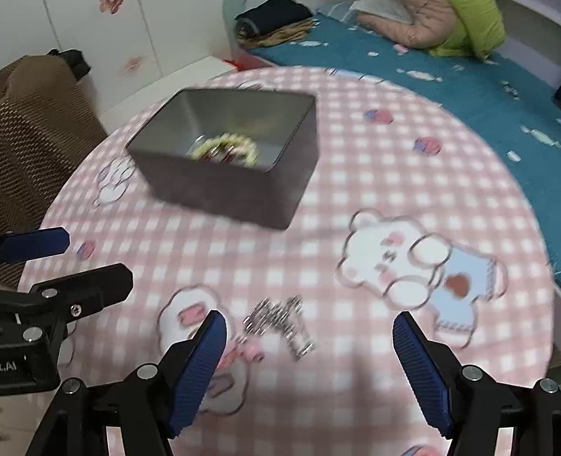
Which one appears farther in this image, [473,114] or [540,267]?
[473,114]

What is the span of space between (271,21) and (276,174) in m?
1.220

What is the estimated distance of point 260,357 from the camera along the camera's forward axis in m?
0.174

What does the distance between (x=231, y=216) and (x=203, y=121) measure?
4.88 inches

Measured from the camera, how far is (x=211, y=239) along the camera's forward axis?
23.1 centimetres

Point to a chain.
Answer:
(280,326)

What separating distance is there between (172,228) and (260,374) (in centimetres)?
14.6

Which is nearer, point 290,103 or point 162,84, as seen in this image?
point 290,103

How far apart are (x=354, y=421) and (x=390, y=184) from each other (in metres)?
0.191

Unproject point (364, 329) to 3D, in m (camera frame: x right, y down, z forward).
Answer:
(0.054, 0.066, 0.175)

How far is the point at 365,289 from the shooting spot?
0.622 feet

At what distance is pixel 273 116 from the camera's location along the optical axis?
250mm

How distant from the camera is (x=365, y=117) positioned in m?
0.295

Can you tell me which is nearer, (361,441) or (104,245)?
(361,441)

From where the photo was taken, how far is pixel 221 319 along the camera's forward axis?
0.370 feet

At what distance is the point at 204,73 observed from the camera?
1.109 metres

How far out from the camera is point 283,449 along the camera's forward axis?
0.452 feet

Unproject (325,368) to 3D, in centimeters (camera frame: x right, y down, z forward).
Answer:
(2.7, 8.8, 16.5)
